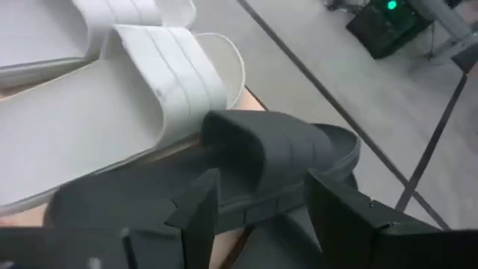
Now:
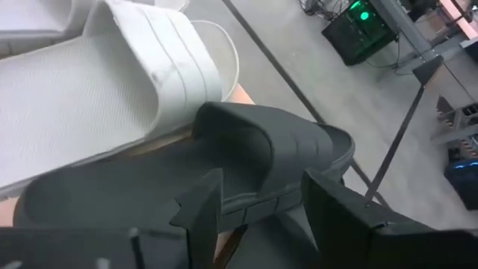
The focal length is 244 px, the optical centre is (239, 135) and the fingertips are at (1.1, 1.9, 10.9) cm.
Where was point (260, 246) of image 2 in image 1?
[266, 246]
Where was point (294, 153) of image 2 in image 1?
[288, 155]
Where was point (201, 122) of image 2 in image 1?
[206, 130]
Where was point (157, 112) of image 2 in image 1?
[163, 123]
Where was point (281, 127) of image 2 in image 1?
[275, 131]
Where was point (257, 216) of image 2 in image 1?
[258, 217]
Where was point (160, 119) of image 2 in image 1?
[166, 129]
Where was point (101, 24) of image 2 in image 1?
[114, 48]
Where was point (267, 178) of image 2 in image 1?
[261, 181]
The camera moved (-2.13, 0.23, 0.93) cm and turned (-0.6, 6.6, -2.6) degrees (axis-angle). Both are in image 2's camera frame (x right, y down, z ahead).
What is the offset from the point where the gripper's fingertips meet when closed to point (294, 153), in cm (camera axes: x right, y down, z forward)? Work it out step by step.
Match in image 1: (288, 155)
Lens distortion: small
Corrected for the turn = (288, 155) rotated by (0.6, -6.6, 2.6) degrees = (258, 154)
Shift in x = 258 - 294 = -36 px
Pixels from centre = 258 - 239 = 19 px
Depth = (focal length · move right - pixels from centre · move ahead) / shift = (244 · (-2.13) - 19 · 0.93) / (-36) = (-519.72 - 17.67) / (-36) = -537.39 / (-36) = 14.9 cm
Right of the camera = (x - centre x) · depth / focal length = (294 - 239) · 14.9 / 244 = 3.4 cm
Down from the camera = (y - centre y) · depth / focal length = (153 - 135) · 14.9 / 244 = 1.1 cm
From the fingertips = (right, down, depth) - fingertips = (3.4, 1.1, 14.9) - (1.1, 1.9, 10.9) = (2.3, -0.8, 4.0) cm
If I closed now, would that point be between the fingertips? no
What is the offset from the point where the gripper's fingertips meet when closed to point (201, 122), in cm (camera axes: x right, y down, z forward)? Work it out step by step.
Match in image 1: (206, 130)
Lens distortion: small
Corrected for the turn = (206, 130) rotated by (0.6, -6.6, 2.6) degrees = (177, 125)
Shift in x = 177 - 201 = -24 px
Pixels from centre = 177 - 239 = -62 px
Depth = (focal length · move right - pixels from centre · move ahead) / shift = (244 · (-2.13) - (-62) · 0.93) / (-24) = (-519.72 - (-57.66)) / (-24) = -462.06 / (-24) = 19.3 cm
Right of the camera = (x - centre x) · depth / focal length = (201 - 239) · 19.3 / 244 = -3.0 cm
Down from the camera = (y - centre y) · depth / focal length = (122 - 135) · 19.3 / 244 = -1.0 cm
From the fingertips = (right, down, depth) - fingertips = (-3.0, -1.0, 19.3) - (1.1, 1.9, 10.9) = (-4.1, -2.9, 8.4) cm
If I closed now, would that point be between the fingertips? no
